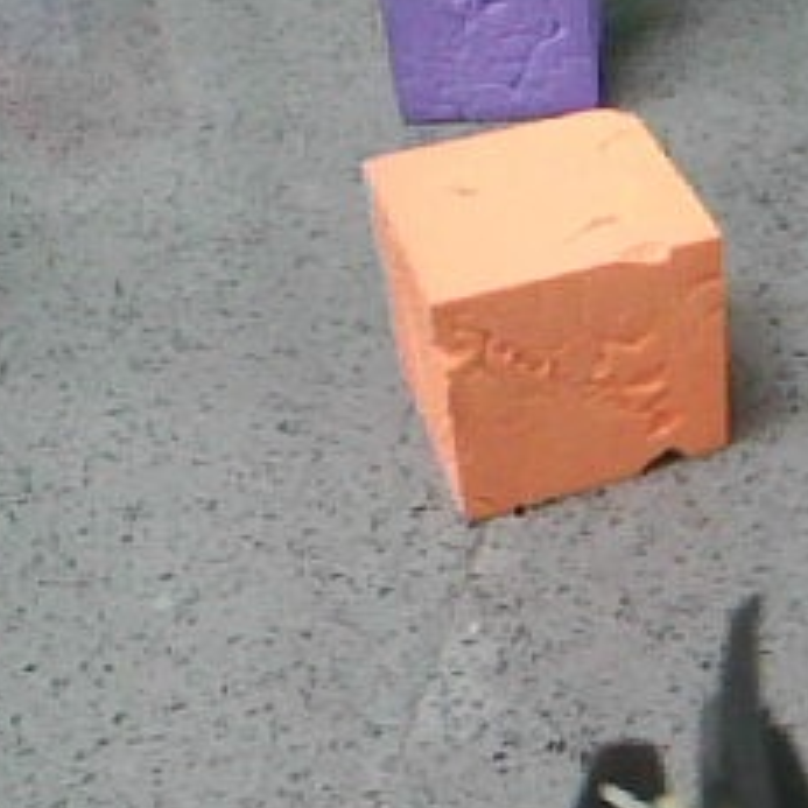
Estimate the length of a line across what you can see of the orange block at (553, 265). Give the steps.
Real size ≈ 8.1 cm
Endpoints: (522, 124), (600, 479)
Size in pixels = √((600 − 522)² + (479 − 124)²) = 363 px
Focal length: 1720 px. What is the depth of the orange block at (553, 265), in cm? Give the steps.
Distance from the camera = focal length × real size ÷ size in pixels = 1720 × 8.1 ÷ 363 = 38.4 cm
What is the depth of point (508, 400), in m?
0.36
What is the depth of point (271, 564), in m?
0.37
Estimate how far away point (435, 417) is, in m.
0.38
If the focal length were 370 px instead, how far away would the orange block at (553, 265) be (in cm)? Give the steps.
Distance from the camera = focal length × real size ÷ size in pixels = 370 × 8.1 ÷ 363 = 8.3 cm
